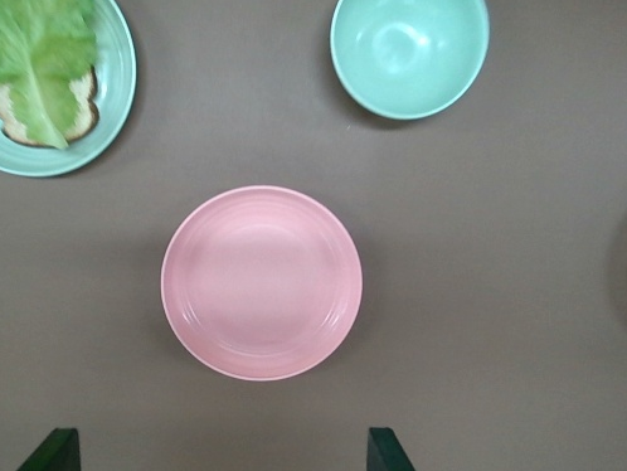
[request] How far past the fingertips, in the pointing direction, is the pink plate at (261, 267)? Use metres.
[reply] 0.343 metres from the fingertips.
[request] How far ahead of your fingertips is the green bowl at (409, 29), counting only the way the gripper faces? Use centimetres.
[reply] Around 31.1 centimetres to go.
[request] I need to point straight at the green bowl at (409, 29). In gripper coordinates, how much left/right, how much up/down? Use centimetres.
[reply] Move the gripper 15.3 centimetres right and 24.6 centimetres up.
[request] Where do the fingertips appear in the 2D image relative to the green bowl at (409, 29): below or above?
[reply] In the 2D image, the fingertips are below the green bowl at (409, 29).
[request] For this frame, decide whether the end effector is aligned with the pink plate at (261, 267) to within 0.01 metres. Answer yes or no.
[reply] no
